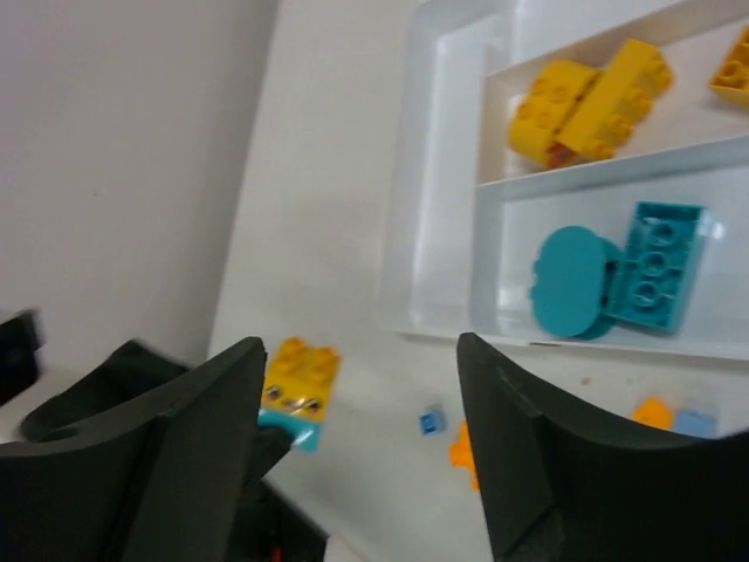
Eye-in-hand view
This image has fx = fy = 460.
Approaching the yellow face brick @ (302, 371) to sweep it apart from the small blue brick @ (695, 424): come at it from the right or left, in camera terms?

right

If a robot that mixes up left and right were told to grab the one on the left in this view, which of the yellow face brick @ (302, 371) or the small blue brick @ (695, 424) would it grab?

the small blue brick

